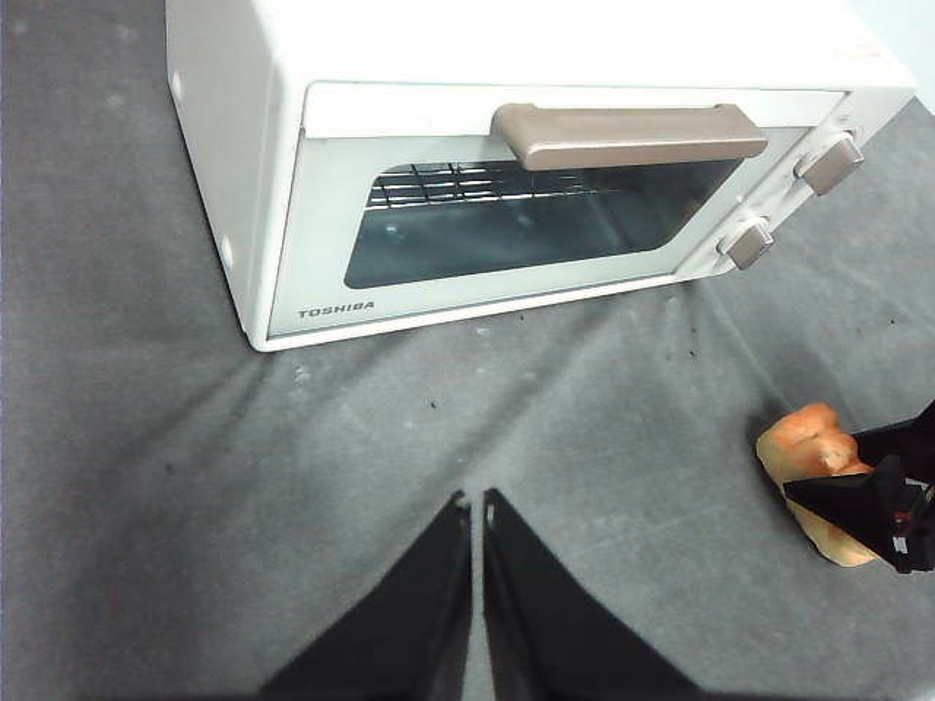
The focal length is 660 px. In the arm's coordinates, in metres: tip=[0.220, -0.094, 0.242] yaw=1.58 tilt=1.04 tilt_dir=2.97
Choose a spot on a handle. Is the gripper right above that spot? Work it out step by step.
Handle: at (547, 139)
Where the gripper would land: (334, 695)
Gap right in the picture: about 0.033 m
Gap up in the picture: about 0.156 m
Picture right, in the arm's axes = (cos(yaw), sin(yaw)) = (cos(1.58), sin(1.58)) = (-0.009, 1.000)
Picture up, in the arm's axes = (-sin(yaw), cos(yaw)) = (-1.000, -0.009)
Move = gap right * picture right + gap up * picture up = 0.033 * (-0.009, 1.000) + 0.156 * (-1.000, -0.009) = (-0.156, 0.032) m
Goal = tip + move = (0.220, -0.094) + (-0.156, 0.032) = (0.064, -0.062) m
Length of the move = sqrt((-0.156)^2 + 0.032^2) = 0.159 m
Lined up (within 0.02 m)? 0.159 >= 0.02, so no
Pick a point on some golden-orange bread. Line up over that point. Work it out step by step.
Golden-orange bread: at (807, 444)
Where the gripper would land: (334, 695)
Gap right in the picture: about 0.280 m
Gap up in the picture: about 0.156 m
Picture right, in the arm's axes = (cos(yaw), sin(yaw)) = (cos(1.58), sin(1.58)) = (-0.009, 1.000)
Picture up, in the arm's axes = (-sin(yaw), cos(yaw)) = (-1.000, -0.009)
Move = gap right * picture right + gap up * picture up = 0.280 * (-0.009, 1.000) + 0.156 * (-1.000, -0.009) = (-0.159, 0.279) m
Goal = tip + move = (0.220, -0.094) + (-0.159, 0.279) = (0.061, 0.185) m
Length of the move = sqrt((-0.159)^2 + 0.279^2) = 0.321 m
Lined up to begin with (within 0.02 m)? 0.321 >= 0.02, so no
